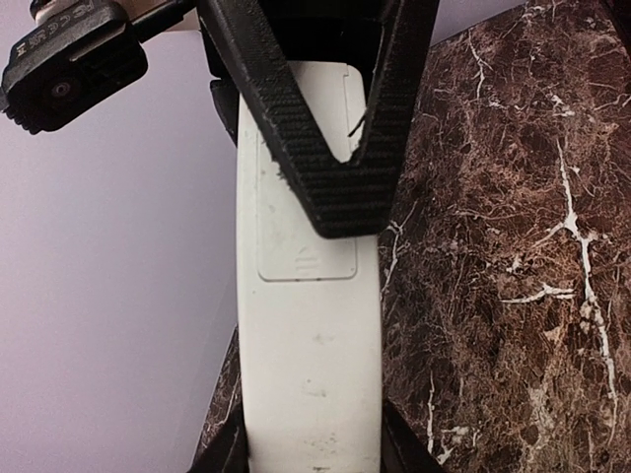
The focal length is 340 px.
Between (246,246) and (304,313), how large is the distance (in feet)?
0.069

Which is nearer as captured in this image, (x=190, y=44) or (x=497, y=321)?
(x=497, y=321)

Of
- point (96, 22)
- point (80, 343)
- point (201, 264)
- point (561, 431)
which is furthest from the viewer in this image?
point (201, 264)

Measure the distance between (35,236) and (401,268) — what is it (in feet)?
2.073

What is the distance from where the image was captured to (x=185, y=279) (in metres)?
0.658

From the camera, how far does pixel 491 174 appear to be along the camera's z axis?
0.341m

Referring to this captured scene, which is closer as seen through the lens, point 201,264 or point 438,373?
point 438,373

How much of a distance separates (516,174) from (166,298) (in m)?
0.627

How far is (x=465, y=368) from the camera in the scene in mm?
274

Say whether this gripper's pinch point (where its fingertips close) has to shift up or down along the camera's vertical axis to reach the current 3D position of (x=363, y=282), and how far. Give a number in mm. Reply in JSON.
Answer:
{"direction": "up", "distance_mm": 43}

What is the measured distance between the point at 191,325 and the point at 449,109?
2.013 ft

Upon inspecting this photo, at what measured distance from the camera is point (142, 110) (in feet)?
2.093

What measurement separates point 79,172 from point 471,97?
700mm

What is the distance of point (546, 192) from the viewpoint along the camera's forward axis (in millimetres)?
276

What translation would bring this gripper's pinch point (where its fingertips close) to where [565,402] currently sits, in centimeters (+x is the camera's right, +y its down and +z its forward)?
(19.7, 7.4, 9.4)

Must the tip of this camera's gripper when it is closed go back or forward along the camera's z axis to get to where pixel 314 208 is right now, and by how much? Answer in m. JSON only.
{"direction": "back", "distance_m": 0.024}

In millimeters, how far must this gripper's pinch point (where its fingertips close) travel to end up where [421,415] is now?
250

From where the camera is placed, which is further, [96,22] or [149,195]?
[149,195]

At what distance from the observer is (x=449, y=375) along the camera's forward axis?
284 millimetres

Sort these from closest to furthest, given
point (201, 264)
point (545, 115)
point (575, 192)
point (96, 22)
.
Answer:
point (96, 22), point (575, 192), point (545, 115), point (201, 264)

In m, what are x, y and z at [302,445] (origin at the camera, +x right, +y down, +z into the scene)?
(-0.001, 0.052, 0.074)

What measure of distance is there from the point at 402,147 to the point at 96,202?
0.663 meters

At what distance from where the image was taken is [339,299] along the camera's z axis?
79 mm

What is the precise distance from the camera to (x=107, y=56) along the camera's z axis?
0.299 feet

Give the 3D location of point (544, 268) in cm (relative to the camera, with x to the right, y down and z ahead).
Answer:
(21.3, 2.8, 25.1)

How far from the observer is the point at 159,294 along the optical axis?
0.624 m

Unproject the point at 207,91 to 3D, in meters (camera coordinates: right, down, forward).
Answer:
(-0.237, -0.349, 0.730)
